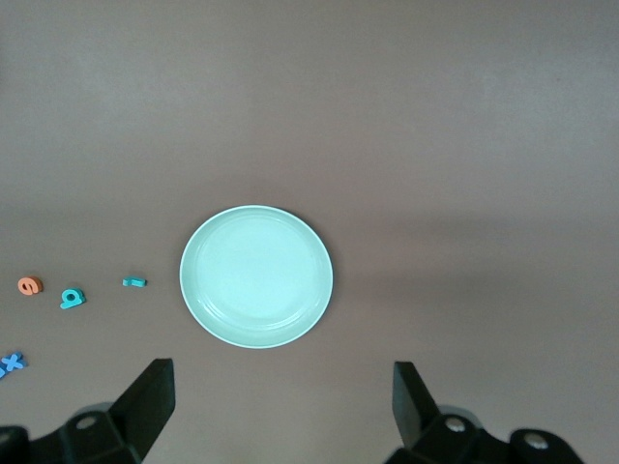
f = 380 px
1. Find the green plate and give the pixel. It may not be in the frame, in which case answer 'absent'.
<257, 276>
